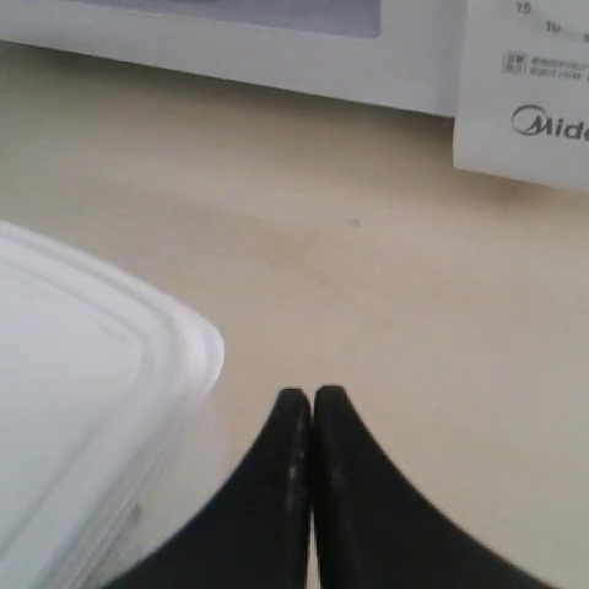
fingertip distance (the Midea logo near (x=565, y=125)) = 5.9 in.
